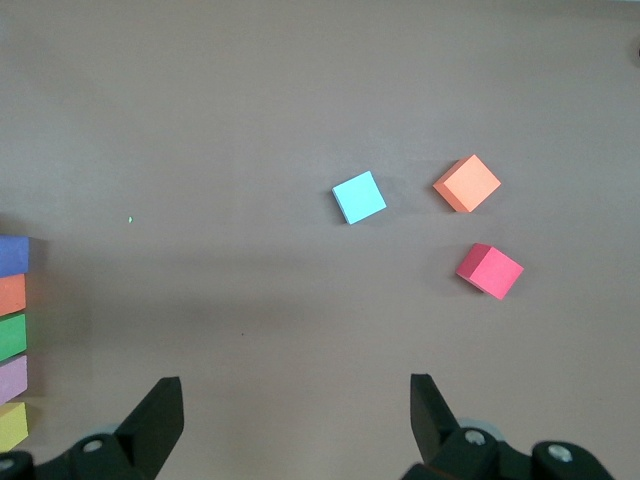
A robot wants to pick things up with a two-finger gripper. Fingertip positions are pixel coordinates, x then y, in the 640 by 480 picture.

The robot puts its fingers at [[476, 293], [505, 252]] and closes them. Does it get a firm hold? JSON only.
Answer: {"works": true}

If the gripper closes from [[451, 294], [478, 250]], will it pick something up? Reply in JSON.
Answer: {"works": false, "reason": "finger_hits_object"}

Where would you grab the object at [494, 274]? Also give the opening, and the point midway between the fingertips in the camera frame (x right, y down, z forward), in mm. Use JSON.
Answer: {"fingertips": [[481, 296], [494, 242]], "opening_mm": 86, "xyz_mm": [260, 44, 608]}

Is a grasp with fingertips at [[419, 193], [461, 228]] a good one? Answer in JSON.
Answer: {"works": false, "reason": "misses"}

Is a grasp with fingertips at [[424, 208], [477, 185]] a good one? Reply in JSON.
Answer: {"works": false, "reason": "finger_hits_object"}

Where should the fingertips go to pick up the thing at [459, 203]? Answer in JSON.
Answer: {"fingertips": [[444, 163], [482, 206]]}

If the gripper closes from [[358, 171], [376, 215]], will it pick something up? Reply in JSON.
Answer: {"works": true}

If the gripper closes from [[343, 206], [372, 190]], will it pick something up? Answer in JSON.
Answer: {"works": false, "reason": "too_narrow"}

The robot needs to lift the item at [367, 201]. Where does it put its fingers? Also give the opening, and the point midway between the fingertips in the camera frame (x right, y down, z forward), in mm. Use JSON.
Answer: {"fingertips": [[334, 209], [380, 186]], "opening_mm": 80, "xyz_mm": [54, -67, 596]}

